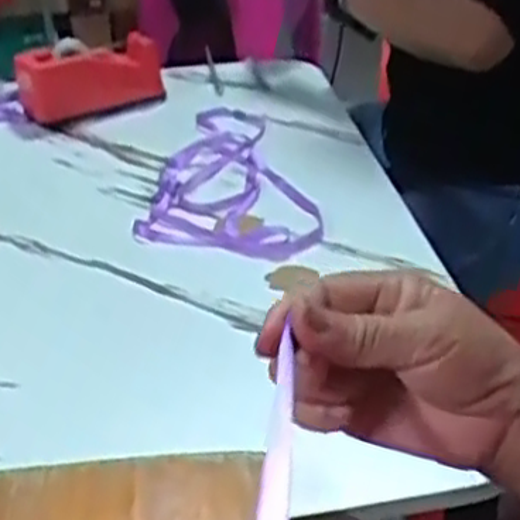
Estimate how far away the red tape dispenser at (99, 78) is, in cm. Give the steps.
Edge pixels: (18, 91), (160, 66)
True size ≈ 16.0 cm
Size in pixels = √((160 − 18)² + (91 − 66)²) = 144 px
Focal length ≈ 920 px
Depth = focal length × true size ÷ size in pixels = 920 × 16.0 ÷ 144 = 102.2 cm
